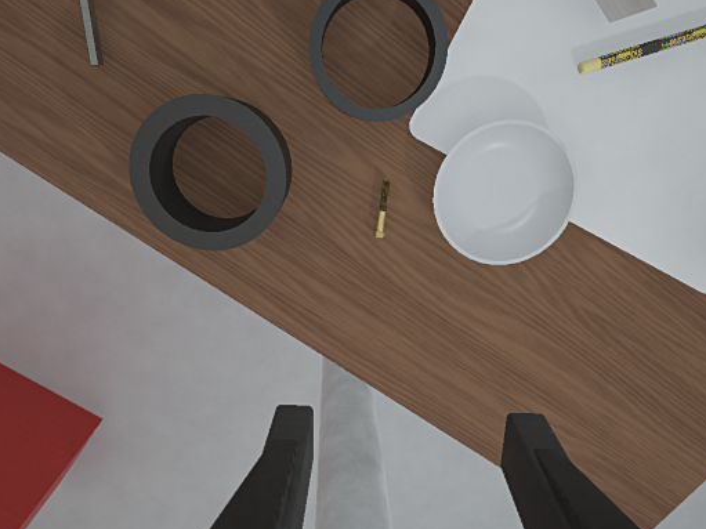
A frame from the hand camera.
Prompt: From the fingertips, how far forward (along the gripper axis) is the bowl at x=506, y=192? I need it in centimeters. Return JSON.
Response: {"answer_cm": 28.8}

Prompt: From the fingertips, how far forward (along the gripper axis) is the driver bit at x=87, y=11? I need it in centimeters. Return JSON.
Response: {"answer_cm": 26.6}

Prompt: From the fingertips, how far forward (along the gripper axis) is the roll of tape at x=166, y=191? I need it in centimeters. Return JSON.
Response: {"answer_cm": 25.0}

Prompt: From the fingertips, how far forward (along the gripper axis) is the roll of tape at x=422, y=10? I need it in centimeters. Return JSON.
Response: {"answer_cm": 27.0}

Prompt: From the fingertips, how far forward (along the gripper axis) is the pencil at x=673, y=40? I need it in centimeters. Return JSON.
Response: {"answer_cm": 29.3}

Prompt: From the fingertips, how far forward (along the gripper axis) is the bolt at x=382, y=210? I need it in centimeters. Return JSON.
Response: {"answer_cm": 28.0}

